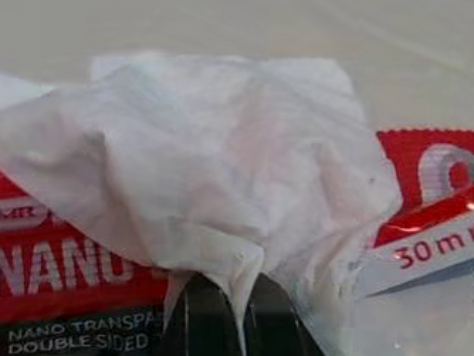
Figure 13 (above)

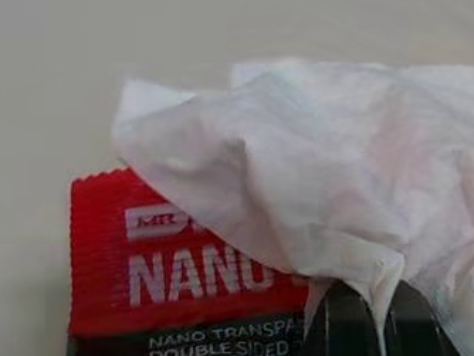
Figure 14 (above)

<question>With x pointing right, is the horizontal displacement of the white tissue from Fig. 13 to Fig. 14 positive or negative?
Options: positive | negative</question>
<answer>positive</answer>
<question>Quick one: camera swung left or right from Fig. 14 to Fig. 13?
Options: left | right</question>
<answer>right</answer>
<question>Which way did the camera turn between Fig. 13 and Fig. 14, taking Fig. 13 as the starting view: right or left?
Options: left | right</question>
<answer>left</answer>
